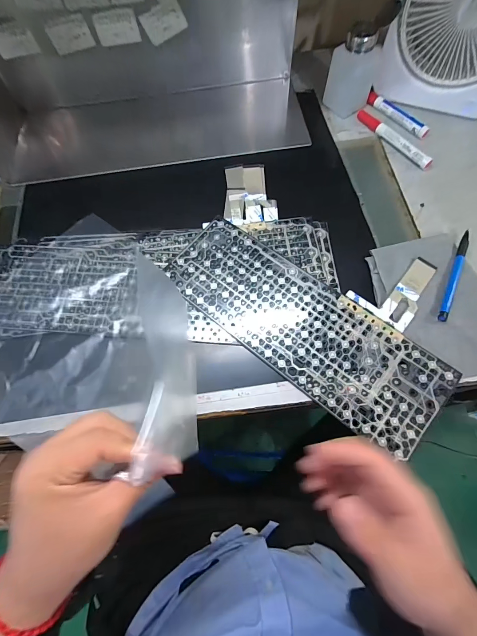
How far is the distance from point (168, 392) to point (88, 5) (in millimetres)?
553

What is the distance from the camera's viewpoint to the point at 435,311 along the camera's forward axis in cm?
35.6

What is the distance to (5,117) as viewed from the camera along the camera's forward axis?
48.8cm

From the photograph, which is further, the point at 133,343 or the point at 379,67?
the point at 379,67

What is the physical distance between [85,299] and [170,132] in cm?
38.2

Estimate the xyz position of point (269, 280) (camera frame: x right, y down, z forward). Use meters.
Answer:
(0.039, -0.046, 0.381)

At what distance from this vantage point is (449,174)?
1.454 feet

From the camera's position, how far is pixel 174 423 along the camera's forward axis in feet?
0.743

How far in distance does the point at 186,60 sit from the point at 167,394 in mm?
547

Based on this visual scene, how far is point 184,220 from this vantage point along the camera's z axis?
1.943 feet

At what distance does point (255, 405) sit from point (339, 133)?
449 mm

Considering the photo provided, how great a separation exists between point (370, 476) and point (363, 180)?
0.394 m

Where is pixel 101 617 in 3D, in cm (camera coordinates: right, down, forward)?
(-19.3, 42.2, 43.4)

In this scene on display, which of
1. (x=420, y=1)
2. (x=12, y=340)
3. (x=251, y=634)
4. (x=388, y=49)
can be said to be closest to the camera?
(x=251, y=634)

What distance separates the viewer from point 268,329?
1.178ft

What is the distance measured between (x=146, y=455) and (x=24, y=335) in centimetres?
27.3

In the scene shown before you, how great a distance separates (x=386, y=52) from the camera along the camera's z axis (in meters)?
0.456

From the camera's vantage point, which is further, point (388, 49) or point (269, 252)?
point (388, 49)

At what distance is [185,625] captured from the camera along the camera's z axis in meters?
0.317

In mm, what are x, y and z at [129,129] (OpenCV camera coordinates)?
(-199, -345, 563)

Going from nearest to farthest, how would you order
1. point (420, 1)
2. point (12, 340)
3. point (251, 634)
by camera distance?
point (251, 634)
point (12, 340)
point (420, 1)

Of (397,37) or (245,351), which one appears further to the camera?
(397,37)

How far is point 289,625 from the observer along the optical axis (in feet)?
0.933
